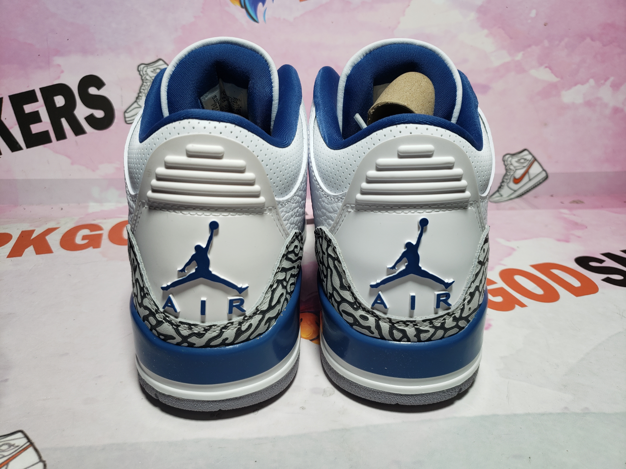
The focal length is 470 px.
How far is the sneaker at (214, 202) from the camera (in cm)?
32.7
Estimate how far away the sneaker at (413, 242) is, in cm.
33.0
